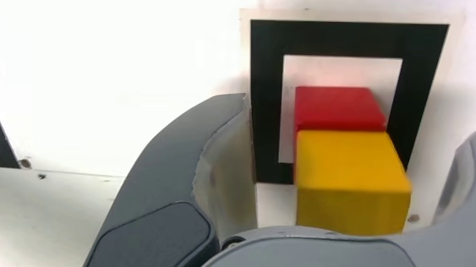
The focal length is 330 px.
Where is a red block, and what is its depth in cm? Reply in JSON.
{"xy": [337, 109], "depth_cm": 15.9}
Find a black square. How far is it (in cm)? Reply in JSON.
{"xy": [416, 44], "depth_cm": 16.6}
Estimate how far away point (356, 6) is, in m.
0.16
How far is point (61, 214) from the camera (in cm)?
26.1
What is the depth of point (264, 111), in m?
0.19
